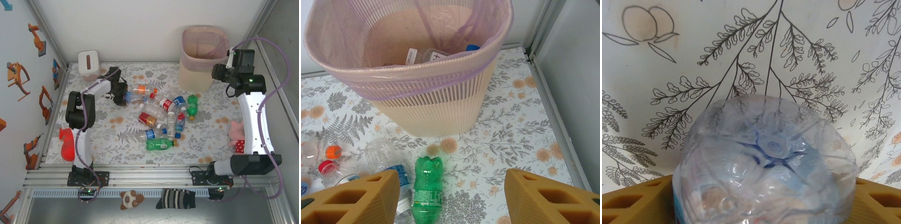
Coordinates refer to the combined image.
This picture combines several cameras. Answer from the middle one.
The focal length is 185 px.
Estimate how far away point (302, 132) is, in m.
0.493
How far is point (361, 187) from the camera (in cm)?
7.2
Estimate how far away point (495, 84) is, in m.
0.515
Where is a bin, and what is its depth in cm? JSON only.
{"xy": [440, 112], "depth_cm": 30.6}
